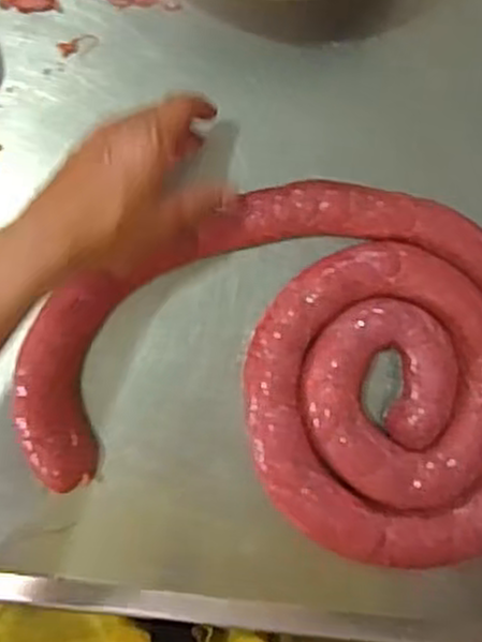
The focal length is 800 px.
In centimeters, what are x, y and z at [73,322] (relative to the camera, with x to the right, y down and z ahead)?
(-11.0, -0.1, 53.1)

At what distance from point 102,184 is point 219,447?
259 mm

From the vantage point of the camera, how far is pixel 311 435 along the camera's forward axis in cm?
55.3

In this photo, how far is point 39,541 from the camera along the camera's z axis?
0.575 meters

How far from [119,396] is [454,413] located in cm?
23.0

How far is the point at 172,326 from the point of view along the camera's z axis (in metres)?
0.579

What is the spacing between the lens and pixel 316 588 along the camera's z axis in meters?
0.756

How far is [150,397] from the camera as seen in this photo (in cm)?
58.5

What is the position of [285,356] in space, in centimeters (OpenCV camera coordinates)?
(3.0, 2.2, 55.4)

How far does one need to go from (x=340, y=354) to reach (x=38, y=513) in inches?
9.14

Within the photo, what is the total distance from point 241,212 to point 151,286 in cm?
8.3

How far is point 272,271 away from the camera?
0.588 m

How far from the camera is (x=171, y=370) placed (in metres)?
0.587

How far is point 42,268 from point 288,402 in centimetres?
21.5

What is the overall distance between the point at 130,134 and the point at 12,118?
6.41 inches

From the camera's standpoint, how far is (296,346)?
55.3 cm

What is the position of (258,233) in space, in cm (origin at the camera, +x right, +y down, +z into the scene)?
(1.2, -6.2, 55.3)

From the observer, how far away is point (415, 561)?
0.565 metres
